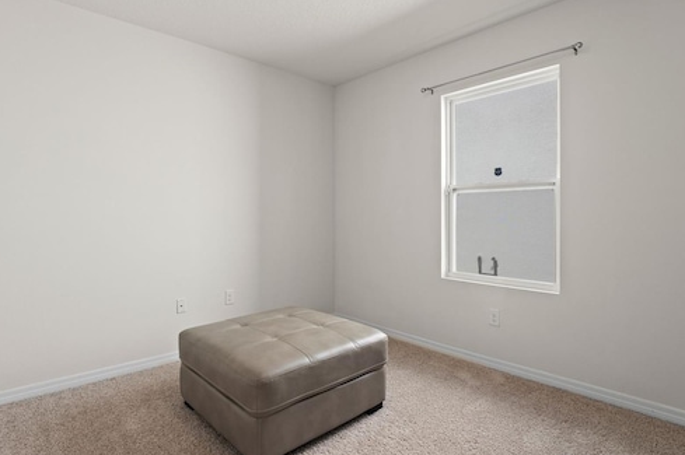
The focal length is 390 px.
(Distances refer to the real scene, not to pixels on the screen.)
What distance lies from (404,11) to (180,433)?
2.86 meters

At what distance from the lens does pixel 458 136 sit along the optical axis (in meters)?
3.19

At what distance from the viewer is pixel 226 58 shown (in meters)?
3.26

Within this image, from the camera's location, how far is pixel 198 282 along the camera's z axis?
316 centimetres

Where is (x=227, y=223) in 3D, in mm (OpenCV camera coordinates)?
(-988, -41, 3333)

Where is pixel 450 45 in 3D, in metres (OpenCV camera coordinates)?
(0.85, -1.44, 3.08)

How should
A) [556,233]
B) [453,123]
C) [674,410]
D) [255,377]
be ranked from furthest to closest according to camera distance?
[453,123] > [556,233] > [674,410] > [255,377]

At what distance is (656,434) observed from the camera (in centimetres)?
206

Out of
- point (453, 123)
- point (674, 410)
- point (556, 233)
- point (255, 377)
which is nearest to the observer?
point (255, 377)

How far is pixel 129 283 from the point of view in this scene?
2793mm

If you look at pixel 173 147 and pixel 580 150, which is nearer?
pixel 580 150

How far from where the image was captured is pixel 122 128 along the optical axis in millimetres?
2710

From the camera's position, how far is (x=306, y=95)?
388 cm

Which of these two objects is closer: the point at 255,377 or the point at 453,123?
the point at 255,377

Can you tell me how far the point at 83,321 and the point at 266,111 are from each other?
87.3 inches

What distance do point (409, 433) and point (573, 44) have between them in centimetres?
248

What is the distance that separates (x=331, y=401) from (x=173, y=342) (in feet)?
5.41

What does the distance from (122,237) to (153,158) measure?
61 cm

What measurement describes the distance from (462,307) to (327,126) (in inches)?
87.5

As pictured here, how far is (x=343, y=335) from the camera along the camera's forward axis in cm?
217

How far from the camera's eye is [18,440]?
1.91 metres

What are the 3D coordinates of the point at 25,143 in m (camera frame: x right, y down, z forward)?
(-1.95, -0.52, 2.33)
